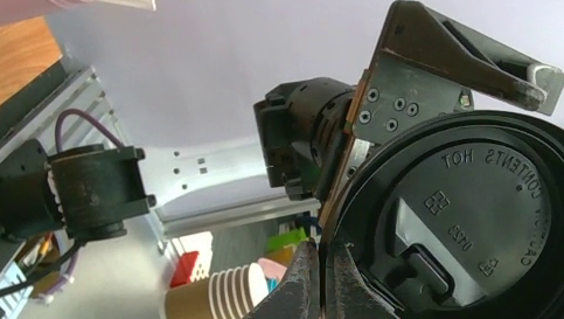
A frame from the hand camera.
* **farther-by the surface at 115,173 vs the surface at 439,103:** 25.1cm
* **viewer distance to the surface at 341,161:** 23.4cm
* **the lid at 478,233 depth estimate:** 16.0cm
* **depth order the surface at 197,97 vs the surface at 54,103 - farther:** the surface at 197,97
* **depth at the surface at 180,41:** 75.6cm
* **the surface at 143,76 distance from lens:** 78.9cm
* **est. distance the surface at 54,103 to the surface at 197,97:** 20.8cm
